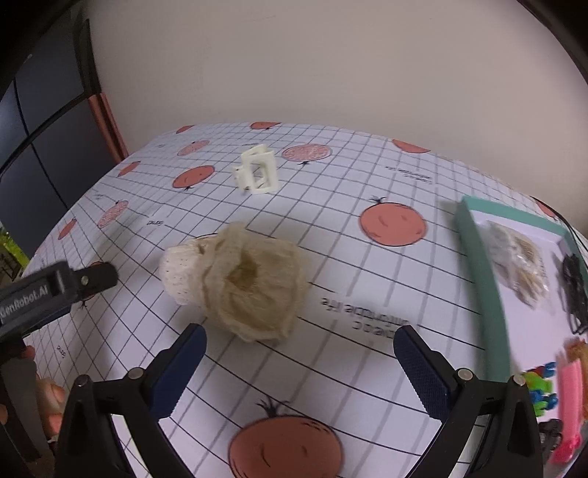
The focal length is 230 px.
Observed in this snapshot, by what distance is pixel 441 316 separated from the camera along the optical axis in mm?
141

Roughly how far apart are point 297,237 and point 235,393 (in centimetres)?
13.6

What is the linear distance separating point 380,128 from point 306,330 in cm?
36.4

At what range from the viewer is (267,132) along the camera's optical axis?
375mm

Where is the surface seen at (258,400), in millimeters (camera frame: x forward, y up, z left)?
(121, -88, 25)

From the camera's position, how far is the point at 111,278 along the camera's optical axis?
118mm

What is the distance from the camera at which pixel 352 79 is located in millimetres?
301

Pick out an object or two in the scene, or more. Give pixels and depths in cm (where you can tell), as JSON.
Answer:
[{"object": "tray", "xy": [478, 265], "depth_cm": 14.6}, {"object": "clip", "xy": [257, 169]}, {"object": "scrunchie", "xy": [239, 283], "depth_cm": 14.1}]

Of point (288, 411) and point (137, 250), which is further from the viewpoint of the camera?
point (137, 250)

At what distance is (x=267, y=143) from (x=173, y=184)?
16.9 centimetres

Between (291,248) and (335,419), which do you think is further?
(291,248)

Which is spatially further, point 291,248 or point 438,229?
point 438,229

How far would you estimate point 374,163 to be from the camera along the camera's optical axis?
274 mm

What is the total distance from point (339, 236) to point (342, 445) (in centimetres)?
16.4

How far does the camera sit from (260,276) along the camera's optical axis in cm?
14.6

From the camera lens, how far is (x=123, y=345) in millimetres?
145

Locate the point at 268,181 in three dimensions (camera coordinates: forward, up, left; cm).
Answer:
(24.1, 8.7, 3.3)

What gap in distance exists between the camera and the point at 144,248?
0.704 feet
